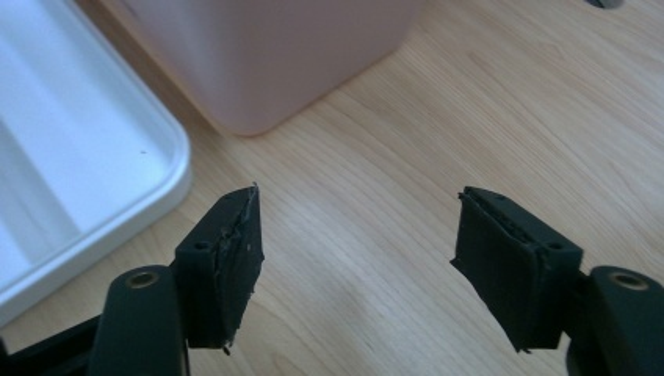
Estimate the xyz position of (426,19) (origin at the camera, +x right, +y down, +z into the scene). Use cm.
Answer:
(7.0, -12.3, 24.9)

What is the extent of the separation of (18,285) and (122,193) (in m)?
0.056

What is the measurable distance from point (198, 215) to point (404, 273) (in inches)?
4.32

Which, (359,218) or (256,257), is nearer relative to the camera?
(256,257)

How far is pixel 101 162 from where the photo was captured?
0.585 ft

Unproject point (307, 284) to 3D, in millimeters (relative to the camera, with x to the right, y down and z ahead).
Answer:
(-12, 47, 167)

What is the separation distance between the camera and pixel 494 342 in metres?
0.166

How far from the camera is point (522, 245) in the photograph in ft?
0.236

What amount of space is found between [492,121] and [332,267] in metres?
0.141

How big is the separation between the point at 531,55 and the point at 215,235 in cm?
26.8

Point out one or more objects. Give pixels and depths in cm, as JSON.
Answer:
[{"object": "white tray", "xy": [61, 148], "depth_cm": 17.9}]

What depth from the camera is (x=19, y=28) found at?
20.4 cm

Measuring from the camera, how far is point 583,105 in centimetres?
23.4

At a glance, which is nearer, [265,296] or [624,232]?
[265,296]

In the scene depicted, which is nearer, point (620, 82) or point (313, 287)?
point (313, 287)

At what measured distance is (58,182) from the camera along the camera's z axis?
0.564ft

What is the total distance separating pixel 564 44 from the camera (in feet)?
0.843

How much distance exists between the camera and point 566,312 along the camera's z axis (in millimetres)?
70
